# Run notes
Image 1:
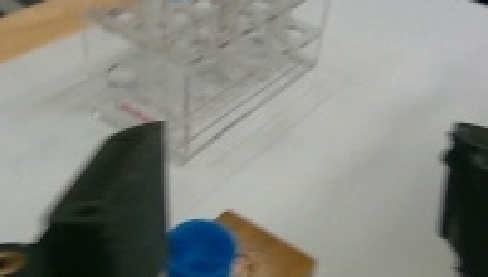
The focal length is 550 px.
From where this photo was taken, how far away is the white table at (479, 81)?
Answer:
16.7 in.
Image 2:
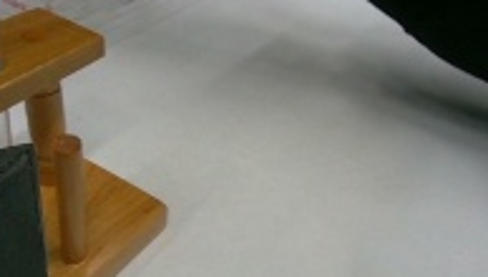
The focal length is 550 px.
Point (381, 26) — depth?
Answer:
17.5 in.
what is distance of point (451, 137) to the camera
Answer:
13.2 in.
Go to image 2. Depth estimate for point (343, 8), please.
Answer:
18.2 in.
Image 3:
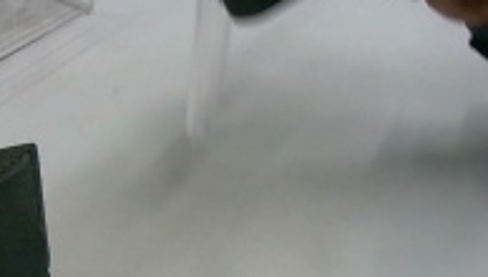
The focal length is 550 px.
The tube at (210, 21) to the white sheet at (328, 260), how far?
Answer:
5.2 in.
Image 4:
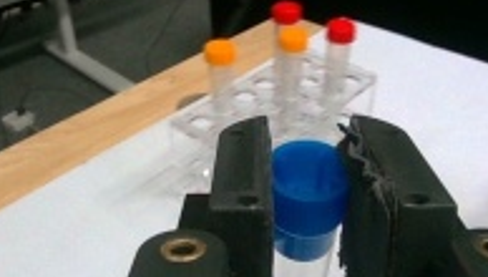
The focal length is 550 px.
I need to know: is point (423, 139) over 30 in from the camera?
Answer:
No.
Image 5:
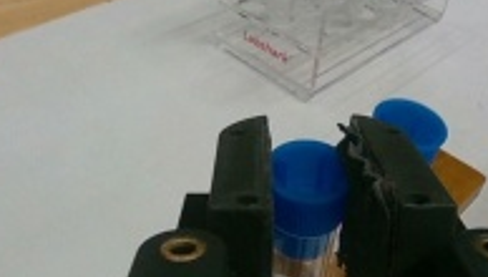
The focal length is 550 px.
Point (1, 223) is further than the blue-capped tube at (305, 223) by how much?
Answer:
6.0 in.
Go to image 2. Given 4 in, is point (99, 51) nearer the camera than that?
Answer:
No.
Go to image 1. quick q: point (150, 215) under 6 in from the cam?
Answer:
Yes.
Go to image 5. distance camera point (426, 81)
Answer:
13.6 in.
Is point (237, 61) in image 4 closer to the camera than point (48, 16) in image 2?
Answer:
No.
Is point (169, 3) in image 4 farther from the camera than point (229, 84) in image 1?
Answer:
Yes.
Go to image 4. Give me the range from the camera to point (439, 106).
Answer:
21.0 in.
